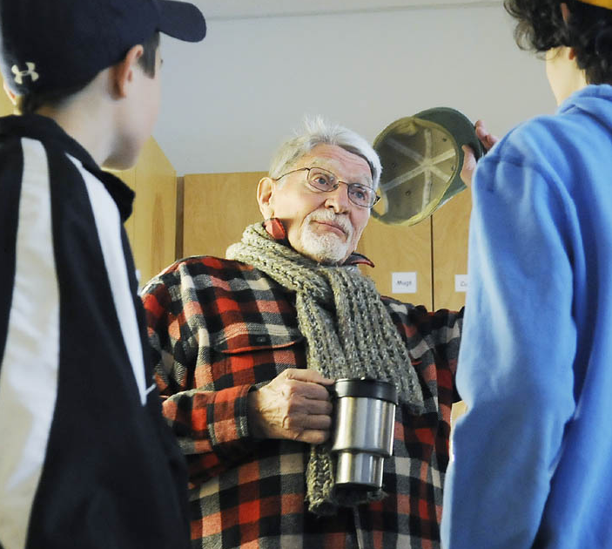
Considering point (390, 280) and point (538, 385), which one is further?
point (390, 280)

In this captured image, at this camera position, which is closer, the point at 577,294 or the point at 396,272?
the point at 577,294

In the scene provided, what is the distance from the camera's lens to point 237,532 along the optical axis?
164 centimetres

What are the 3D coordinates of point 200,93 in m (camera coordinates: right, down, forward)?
(-0.46, -0.79, 4.42)

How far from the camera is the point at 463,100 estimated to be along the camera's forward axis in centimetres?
430

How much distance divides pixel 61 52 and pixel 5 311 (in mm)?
310

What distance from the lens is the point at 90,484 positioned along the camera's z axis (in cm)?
82

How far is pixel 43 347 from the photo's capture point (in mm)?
838

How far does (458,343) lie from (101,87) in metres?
1.08

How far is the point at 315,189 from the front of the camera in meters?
2.10

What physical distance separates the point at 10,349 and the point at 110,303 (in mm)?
99

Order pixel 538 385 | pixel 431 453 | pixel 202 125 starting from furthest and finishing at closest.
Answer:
pixel 202 125 > pixel 431 453 > pixel 538 385

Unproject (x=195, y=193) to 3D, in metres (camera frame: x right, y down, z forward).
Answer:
(-0.42, -0.31, 3.87)

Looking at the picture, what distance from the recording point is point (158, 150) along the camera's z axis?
12.3ft

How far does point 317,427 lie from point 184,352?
32cm

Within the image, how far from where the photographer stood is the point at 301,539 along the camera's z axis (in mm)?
1635

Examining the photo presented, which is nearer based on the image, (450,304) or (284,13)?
(450,304)

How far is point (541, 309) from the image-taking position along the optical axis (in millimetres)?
1024

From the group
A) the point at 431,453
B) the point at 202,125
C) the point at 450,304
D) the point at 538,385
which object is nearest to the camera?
the point at 538,385

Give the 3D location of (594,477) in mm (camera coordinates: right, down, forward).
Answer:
(284, 199, 997)

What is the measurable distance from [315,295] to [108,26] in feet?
2.96

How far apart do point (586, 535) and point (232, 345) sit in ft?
2.89

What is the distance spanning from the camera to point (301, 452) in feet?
5.55
